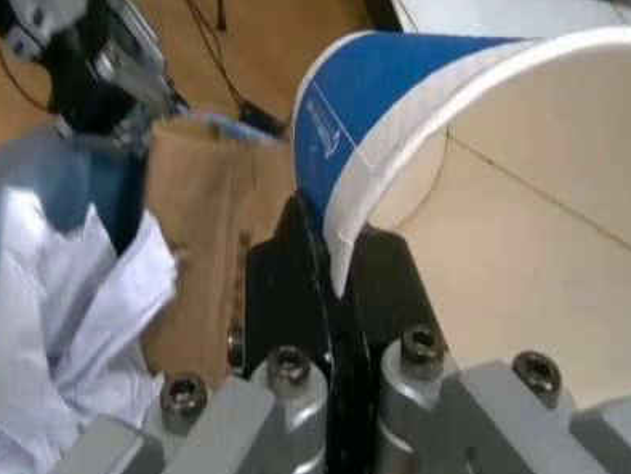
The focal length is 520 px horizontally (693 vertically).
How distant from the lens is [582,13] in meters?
0.718

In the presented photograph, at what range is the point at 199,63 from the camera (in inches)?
59.96

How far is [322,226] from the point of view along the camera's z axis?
0.420ft

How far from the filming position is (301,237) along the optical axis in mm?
126
